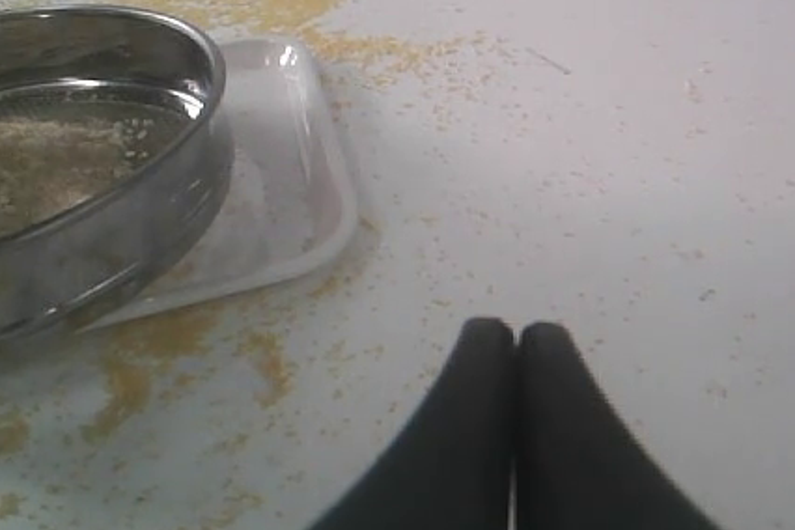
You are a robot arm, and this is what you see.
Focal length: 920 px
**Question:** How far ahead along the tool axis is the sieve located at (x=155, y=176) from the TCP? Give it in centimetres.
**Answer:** 20.6 cm

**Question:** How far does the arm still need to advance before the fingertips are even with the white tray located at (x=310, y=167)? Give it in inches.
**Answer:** 11.5 in

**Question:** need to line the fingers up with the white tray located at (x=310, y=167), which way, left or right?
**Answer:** Left

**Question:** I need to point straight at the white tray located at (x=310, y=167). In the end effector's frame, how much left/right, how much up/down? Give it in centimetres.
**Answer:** Left by 9.1 cm / down by 8.6 cm

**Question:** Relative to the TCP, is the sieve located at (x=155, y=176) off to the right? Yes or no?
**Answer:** No

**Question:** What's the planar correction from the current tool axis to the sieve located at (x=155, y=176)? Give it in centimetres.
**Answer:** Left by 12.6 cm / down by 5.5 cm

